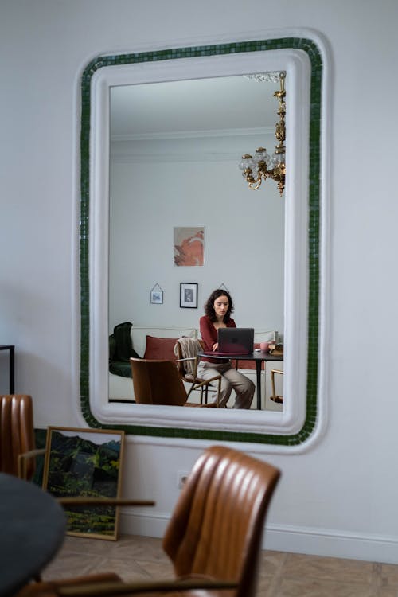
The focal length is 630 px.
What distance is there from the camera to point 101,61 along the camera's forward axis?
12.1 ft

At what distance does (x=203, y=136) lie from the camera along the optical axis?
7.32m

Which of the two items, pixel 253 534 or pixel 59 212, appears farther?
pixel 59 212

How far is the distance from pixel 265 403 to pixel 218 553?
433 centimetres

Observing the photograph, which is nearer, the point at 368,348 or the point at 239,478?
the point at 239,478

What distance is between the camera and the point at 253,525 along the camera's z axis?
5.31ft

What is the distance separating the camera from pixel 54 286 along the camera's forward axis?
12.5ft

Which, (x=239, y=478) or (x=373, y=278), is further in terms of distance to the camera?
(x=373, y=278)

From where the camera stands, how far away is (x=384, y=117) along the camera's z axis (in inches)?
131

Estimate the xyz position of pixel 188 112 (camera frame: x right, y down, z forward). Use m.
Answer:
(-0.11, -1.95, 6.57)

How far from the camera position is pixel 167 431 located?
11.9 feet

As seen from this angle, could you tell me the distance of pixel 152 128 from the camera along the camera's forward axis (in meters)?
7.05

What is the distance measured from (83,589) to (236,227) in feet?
20.3

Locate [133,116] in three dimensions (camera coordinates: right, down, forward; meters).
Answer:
(-0.68, -1.89, 6.50)

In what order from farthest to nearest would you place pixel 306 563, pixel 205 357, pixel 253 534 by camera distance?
1. pixel 205 357
2. pixel 306 563
3. pixel 253 534

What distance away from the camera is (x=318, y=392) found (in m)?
3.42

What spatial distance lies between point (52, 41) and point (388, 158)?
2.11 metres

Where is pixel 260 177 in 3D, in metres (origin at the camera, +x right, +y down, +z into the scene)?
(0.57, -1.12, 5.79)

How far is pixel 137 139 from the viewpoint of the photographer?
7.35 m

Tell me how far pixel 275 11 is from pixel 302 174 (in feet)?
3.01

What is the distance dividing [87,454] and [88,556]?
0.58 m

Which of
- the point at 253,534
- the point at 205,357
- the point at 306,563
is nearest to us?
the point at 253,534

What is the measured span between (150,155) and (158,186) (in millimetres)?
376
